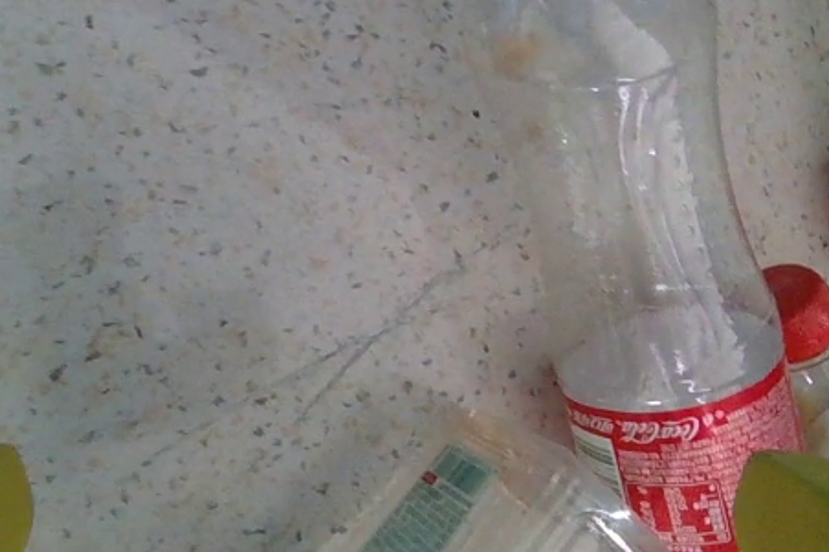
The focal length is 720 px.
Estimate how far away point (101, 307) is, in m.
0.175
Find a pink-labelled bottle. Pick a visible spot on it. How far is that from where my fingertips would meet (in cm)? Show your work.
Where the fingertips would meet: pixel (378, 486), depth ≈ 9.3 cm
Pink-labelled bottle: pixel (595, 55), depth ≈ 16.5 cm
Ahead = object depth - fingertip depth = 16.5 - 9.3 = 7.2 cm
Right of the fingertips ≈ 5.1 cm
Down from the fingertips ≈ -7.3 cm
Total distance = √(ahead² + right² + down²) = √(7.2² + 5.1² + (-7.3)²) = 11.5 cm
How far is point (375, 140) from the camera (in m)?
0.203
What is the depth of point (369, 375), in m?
0.203
